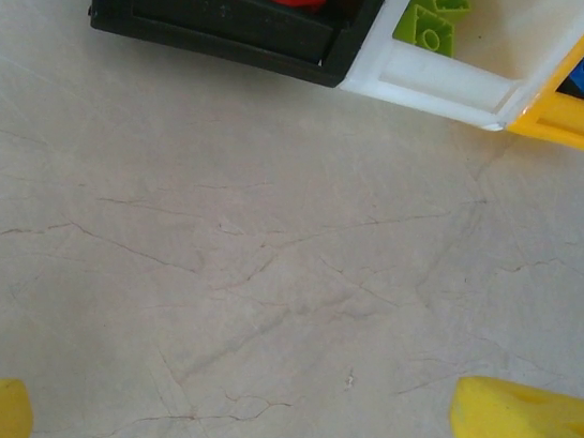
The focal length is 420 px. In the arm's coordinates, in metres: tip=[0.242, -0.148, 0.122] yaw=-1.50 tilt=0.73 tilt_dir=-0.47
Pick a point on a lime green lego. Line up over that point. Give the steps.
Lime green lego: pixel (424, 30)
Where the gripper would land: (140, 353)
Offset right in the image: about 0.157 m
Offset up in the image: about 0.182 m
Image right, in the arm's axes = (cos(yaw), sin(yaw)) = (cos(-1.50), sin(-1.50)) = (0.071, -0.997)
Image up, in the arm's axes = (-sin(yaw), cos(yaw)) = (0.997, 0.071)
Move = offset right * image right + offset up * image up = 0.157 * (0.071, -0.997) + 0.182 * (0.997, 0.071) = (0.193, -0.144) m
New position = tip + move = (0.242, -0.148) + (0.193, -0.144) = (0.435, -0.292) m
Length of the move = sqrt(0.193^2 + (-0.144)^2) = 0.241 m
Lined up already (within 0.02 m)? 0.241 >= 0.02, so no
